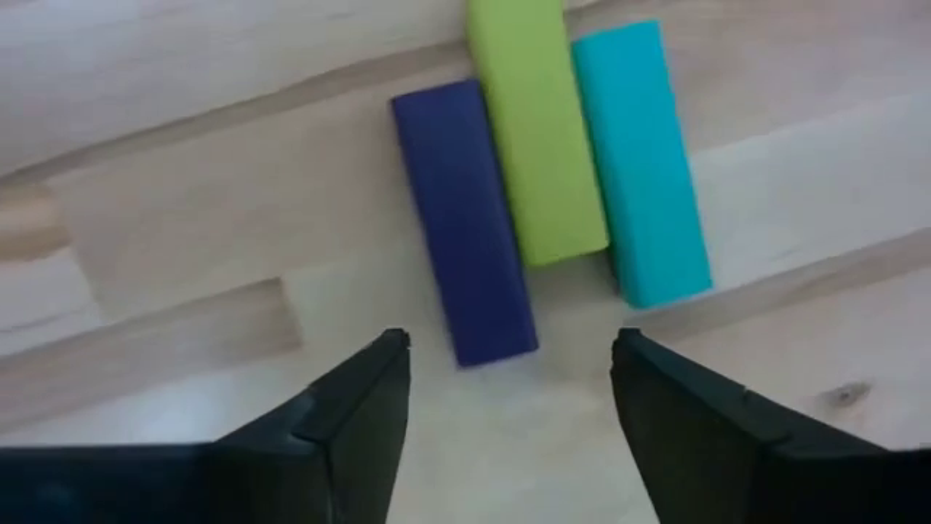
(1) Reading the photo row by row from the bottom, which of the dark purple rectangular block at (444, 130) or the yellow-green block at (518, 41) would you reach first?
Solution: the dark purple rectangular block
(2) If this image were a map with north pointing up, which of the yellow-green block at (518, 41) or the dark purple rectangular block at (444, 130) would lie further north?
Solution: the yellow-green block
